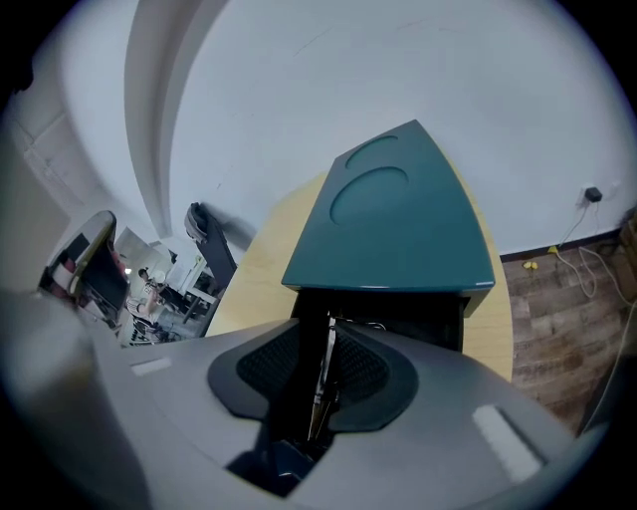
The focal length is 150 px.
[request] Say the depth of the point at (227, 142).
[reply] Seen from the camera, the point at (227, 142) lies at a depth of 17.8 inches.
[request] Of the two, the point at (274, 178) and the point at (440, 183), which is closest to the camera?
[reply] Of the two, the point at (274, 178) and the point at (440, 183), the one nearest the camera is the point at (440, 183).
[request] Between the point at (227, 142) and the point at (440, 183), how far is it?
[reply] The actual distance between the point at (440, 183) and the point at (227, 142) is close to 26.8 inches.
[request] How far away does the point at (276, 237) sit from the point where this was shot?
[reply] The distance between the lens and the point at (276, 237) is 16.6 inches.
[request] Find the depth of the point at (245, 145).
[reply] The estimated depth of the point at (245, 145) from the camera is 17.9 inches.
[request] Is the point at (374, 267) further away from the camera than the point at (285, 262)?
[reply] no
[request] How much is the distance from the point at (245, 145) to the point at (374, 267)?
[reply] The 3D distance between the point at (245, 145) and the point at (374, 267) comes to 24.4 inches.
